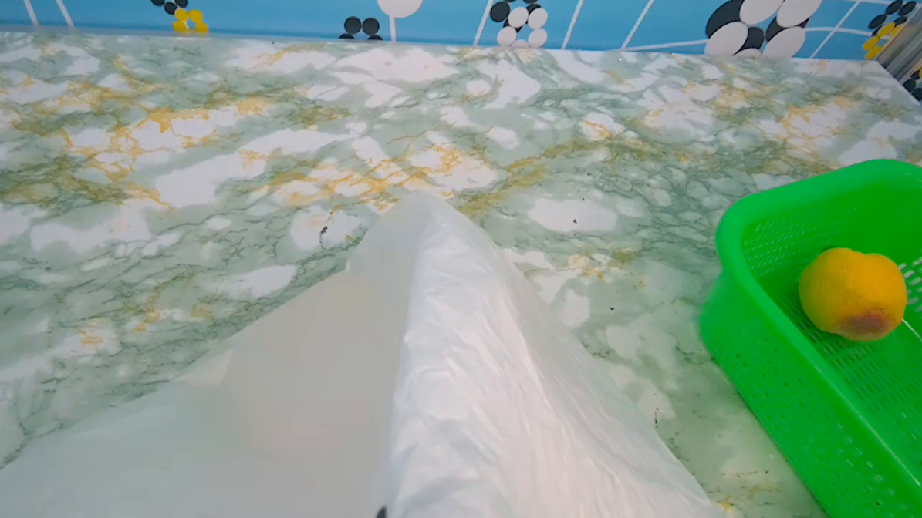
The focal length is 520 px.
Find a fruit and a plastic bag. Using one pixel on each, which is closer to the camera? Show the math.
Fruit: pixel (855, 294), depth: about 39.0 cm
Plastic bag: pixel (423, 380), depth: about 10.4 cm
Comparison: 10.4 < 39.0
Closer: plastic bag
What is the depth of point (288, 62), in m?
0.549
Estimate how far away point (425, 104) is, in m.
0.538
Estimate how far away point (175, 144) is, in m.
0.463
